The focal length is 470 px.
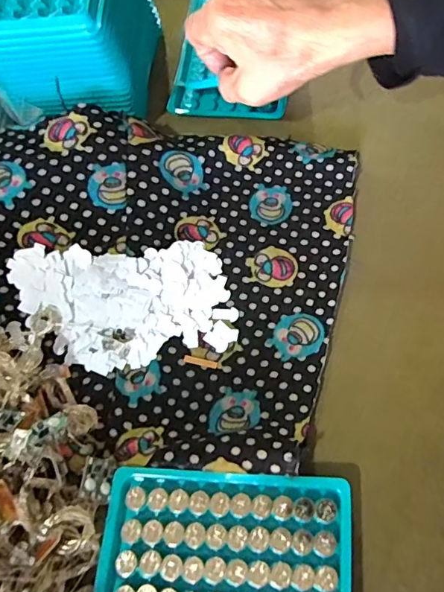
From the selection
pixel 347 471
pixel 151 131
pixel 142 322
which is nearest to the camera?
pixel 347 471

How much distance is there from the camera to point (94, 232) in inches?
13.13

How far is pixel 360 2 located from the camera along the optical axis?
28.0 centimetres

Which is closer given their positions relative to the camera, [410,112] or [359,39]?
[359,39]

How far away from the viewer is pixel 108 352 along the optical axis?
0.32 m

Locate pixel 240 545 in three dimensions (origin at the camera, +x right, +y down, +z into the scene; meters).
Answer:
(0.011, 0.131, 0.252)

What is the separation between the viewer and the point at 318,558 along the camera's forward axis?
24.3 cm

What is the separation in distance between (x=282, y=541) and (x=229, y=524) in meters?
0.03

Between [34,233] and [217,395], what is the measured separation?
0.16m

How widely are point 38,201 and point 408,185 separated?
0.862 ft

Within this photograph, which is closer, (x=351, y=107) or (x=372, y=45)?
(x=372, y=45)

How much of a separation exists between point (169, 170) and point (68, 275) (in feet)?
0.33

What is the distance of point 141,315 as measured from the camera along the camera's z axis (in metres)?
0.32

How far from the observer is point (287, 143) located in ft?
1.18

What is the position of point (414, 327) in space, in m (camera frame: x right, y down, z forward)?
(0.128, 0.021, 0.298)

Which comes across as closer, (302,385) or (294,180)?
(302,385)

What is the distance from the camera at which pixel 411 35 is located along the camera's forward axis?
280 mm

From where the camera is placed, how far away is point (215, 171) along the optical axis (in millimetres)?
356

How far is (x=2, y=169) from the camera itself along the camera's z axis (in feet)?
1.08

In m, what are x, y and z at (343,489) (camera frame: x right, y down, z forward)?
(0.068, 0.107, 0.255)

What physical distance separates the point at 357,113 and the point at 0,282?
0.30 metres

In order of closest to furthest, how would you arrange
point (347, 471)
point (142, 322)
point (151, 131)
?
point (347, 471)
point (142, 322)
point (151, 131)

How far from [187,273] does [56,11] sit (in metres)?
0.18
